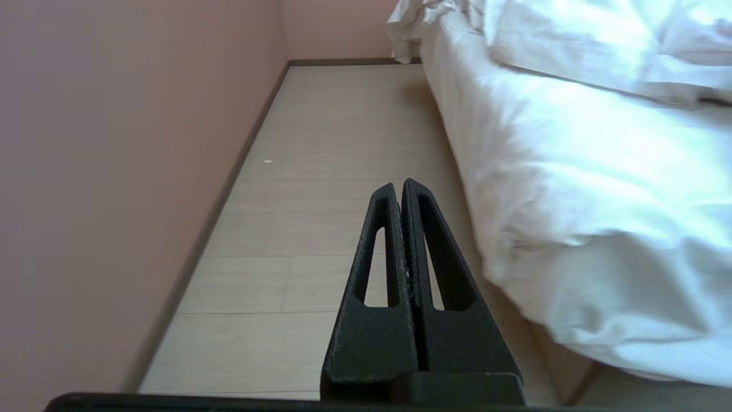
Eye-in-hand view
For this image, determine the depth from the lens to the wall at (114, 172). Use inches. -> about 29.0 in
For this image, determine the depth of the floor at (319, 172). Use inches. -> about 56.7 in
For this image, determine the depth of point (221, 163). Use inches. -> about 50.2 in
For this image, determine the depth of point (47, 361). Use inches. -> about 22.6 in
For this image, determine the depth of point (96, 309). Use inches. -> about 26.7 in
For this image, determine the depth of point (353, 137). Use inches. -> about 65.2 in
